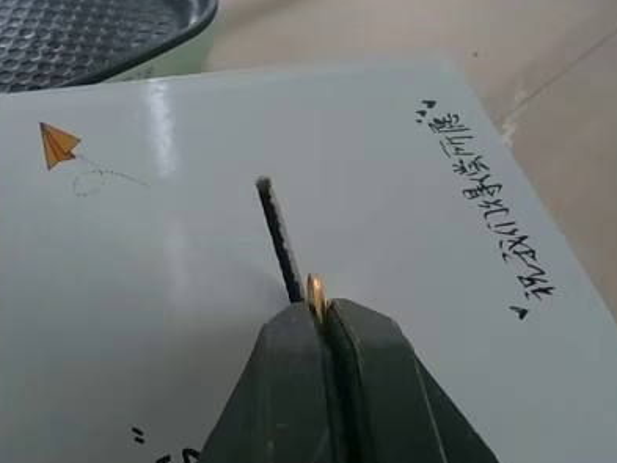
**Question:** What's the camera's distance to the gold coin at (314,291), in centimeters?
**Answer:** about 11.7 centimeters

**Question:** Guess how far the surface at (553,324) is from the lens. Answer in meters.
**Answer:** about 0.126 meters

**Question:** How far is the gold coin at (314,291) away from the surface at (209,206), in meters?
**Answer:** about 0.032 meters

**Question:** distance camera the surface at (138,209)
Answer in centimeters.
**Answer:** about 13.0 centimeters

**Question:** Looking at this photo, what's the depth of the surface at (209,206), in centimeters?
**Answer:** about 13.2 centimeters

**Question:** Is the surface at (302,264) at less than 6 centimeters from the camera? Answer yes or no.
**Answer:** no

